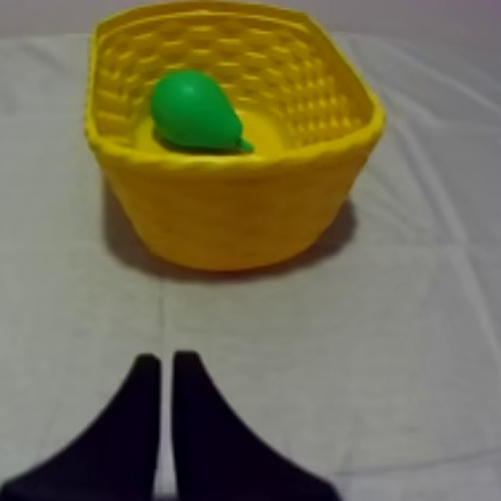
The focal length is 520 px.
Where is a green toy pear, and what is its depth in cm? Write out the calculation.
Position in the image: (197, 124)
Edge pixels: (150, 109), (234, 112)
Span in pixels = √((234 - 150)² + (112 - 109)²) = 84 px
True span ≈ 6.9 cm
Depth = focal length × true span / span in pixels = 520 × 6.9 / 84 = 42.7 cm
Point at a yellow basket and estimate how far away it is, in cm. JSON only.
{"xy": [229, 211], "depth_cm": 28.1}
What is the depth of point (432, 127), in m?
0.458
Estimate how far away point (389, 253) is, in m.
0.350
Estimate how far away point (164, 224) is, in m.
0.298
